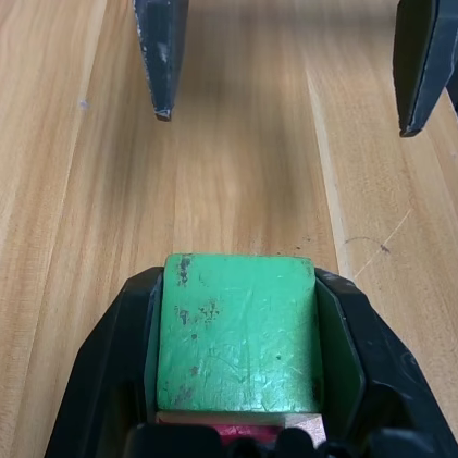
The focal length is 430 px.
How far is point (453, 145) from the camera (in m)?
0.25
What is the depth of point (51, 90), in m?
0.26
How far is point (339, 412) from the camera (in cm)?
8.7
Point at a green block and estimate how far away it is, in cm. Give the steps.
Position in the image: (239, 348)
Opposite edges: (239, 411), (241, 255)
Apparent size = √((241 − 239)² + (411 − 255)²) = 156 px
True size ≈ 3.8 cm
Distance from the camera = focal length × true size ÷ apparent size = 430 × 3.8 ÷ 156 = 10.5 cm
